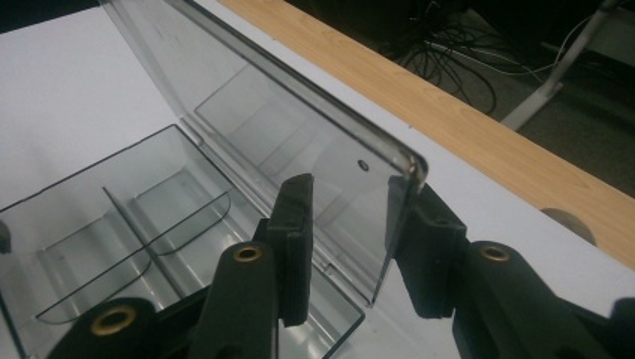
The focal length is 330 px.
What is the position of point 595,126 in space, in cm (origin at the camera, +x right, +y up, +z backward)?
(114.9, 21.9, -133.5)

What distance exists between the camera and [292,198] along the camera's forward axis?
0.089 m

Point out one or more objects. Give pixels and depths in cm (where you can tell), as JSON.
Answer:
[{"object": "lid", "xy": [300, 127]}, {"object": "wooden strip", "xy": [450, 112], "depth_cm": 35.1}]

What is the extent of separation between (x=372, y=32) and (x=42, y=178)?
1.514 metres

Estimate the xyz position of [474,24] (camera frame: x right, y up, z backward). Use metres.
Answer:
(0.874, 0.864, -1.803)

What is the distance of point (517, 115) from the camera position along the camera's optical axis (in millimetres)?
1344

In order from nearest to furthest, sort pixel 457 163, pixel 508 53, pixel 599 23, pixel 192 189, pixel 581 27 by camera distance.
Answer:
pixel 192 189, pixel 457 163, pixel 599 23, pixel 581 27, pixel 508 53

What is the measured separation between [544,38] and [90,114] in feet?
5.820

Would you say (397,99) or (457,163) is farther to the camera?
(397,99)

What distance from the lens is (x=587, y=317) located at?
0.204ft

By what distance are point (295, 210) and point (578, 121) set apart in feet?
5.554

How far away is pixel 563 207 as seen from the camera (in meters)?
0.281

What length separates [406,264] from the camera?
0.086 meters

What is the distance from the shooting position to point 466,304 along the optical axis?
0.223 feet

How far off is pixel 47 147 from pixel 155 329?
0.295 meters

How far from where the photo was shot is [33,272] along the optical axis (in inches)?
8.14

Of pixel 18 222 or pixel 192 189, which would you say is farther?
pixel 192 189

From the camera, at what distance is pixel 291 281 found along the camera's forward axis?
0.076 meters
